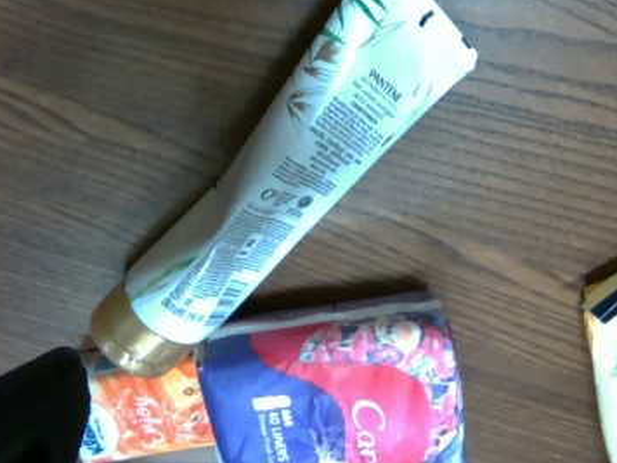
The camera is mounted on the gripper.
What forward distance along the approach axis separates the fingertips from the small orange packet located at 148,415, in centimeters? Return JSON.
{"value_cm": 13.2}
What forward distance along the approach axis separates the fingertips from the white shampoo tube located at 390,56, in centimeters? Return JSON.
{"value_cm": 16.1}
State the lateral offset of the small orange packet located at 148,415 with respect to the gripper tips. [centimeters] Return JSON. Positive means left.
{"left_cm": 11.3}
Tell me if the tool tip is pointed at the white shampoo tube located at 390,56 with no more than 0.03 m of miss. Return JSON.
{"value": true}
